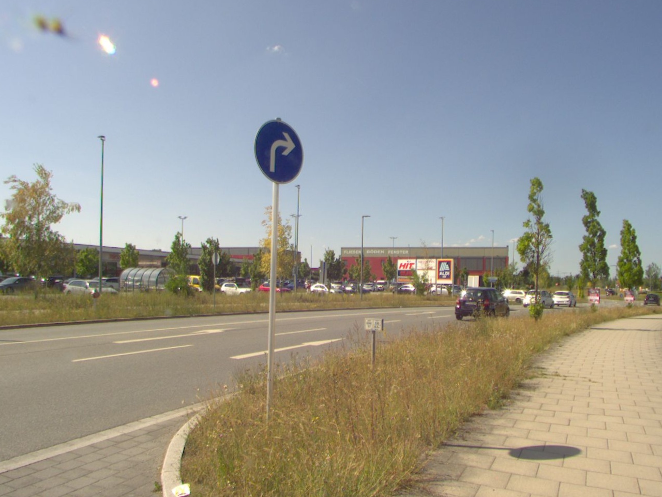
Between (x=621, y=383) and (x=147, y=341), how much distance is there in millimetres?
9769

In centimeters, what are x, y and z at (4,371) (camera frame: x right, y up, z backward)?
(-512, -186, -781)

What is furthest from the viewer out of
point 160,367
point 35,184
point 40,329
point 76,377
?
point 35,184

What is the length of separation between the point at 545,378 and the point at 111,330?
11.9 meters

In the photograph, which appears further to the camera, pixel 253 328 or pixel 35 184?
pixel 35 184

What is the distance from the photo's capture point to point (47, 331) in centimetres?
1423

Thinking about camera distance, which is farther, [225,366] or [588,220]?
[588,220]

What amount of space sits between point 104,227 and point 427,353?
29770 millimetres

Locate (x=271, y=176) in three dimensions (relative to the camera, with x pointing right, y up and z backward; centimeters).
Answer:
(-58, 66, -494)

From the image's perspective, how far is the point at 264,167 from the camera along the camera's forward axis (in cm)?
490

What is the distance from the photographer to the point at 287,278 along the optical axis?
39290 mm

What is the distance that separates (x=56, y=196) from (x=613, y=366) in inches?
943

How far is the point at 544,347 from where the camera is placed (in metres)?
11.9

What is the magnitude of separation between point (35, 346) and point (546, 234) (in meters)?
17.6

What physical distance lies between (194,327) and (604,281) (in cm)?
2430

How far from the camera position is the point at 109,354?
981 centimetres

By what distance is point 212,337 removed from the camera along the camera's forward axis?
13.3 metres

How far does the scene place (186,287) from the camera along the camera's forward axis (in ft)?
98.9

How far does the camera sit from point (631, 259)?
38203 millimetres

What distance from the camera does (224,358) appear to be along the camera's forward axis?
9929 mm

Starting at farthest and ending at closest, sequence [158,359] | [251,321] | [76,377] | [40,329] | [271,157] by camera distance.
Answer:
1. [251,321]
2. [40,329]
3. [158,359]
4. [76,377]
5. [271,157]

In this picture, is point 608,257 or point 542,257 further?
point 608,257

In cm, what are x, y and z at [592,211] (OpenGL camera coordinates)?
(1539, 205, -3029)
